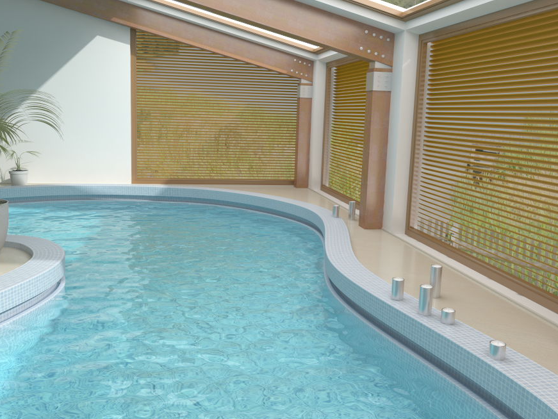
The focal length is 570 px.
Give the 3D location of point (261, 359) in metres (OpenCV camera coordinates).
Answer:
(-0.15, 1.27, 4.82)

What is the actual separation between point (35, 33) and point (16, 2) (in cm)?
74

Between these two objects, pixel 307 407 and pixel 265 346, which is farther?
pixel 265 346

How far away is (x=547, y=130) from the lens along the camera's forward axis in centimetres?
607

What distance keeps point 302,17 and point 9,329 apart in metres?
5.85

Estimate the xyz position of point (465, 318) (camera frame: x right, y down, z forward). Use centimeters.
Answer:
(170, 100, 526)

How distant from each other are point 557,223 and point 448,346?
1140 centimetres

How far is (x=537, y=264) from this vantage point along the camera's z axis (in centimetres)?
1498

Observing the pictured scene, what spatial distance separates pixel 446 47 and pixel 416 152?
1562 millimetres

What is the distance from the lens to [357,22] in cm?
861

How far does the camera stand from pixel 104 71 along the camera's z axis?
13.0 metres

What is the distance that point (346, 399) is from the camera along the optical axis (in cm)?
420

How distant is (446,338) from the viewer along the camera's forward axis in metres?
4.59

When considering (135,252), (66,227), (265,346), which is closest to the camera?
(265,346)

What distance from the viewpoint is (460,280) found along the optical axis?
6.50 metres

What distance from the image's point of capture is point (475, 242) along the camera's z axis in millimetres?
16542

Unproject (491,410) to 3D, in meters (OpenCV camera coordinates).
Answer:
(1.51, 1.43, 4.12)

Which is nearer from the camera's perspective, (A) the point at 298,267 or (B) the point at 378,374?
(B) the point at 378,374

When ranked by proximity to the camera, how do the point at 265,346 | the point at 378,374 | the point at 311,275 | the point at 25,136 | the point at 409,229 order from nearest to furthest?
the point at 378,374
the point at 265,346
the point at 311,275
the point at 409,229
the point at 25,136

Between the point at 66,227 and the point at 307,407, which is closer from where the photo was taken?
the point at 307,407

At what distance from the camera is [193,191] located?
41.7 feet

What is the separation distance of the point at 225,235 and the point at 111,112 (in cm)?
544

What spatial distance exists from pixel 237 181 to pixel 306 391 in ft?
33.4
